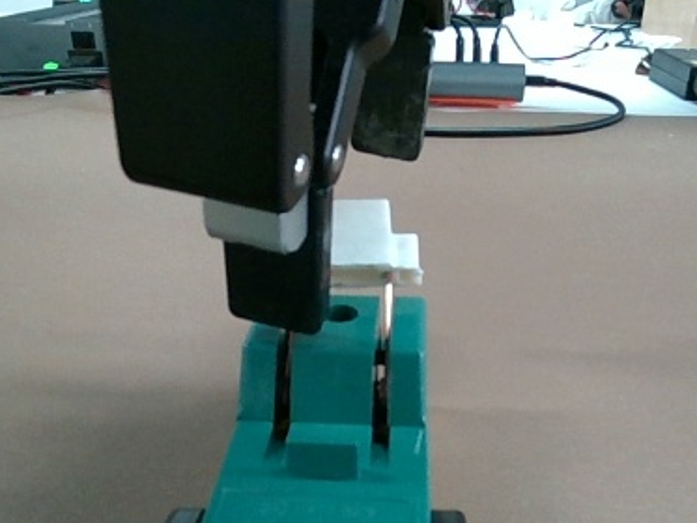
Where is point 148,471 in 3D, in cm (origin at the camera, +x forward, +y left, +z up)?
(19.4, 5.4, -5.7)

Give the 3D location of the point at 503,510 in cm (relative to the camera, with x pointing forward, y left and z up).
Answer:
(17.8, -3.9, -6.3)

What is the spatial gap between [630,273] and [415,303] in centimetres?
16.3

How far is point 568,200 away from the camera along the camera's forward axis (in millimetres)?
386

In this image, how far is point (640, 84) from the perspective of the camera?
2.357 ft

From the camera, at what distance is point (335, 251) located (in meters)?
0.184

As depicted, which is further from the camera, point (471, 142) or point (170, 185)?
point (471, 142)

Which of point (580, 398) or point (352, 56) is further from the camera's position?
point (580, 398)

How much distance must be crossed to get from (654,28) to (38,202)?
0.913 m

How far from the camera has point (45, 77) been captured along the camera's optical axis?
2.042 feet

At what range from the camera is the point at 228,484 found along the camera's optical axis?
5.61 inches

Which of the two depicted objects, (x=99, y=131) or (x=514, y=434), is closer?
(x=514, y=434)

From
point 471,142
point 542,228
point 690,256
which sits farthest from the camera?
point 471,142

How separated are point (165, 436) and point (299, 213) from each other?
106 mm

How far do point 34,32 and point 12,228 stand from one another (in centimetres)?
38.5

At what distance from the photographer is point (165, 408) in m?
0.221

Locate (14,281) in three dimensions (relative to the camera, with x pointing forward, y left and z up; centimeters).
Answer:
(30.2, 13.8, -0.8)

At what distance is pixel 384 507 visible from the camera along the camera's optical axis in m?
0.137

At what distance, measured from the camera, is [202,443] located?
0.205 m

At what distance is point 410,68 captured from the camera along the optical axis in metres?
0.202

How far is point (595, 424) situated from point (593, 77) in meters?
0.604

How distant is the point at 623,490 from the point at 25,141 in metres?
0.449

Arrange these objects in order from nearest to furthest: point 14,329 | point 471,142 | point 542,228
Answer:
point 14,329 → point 542,228 → point 471,142
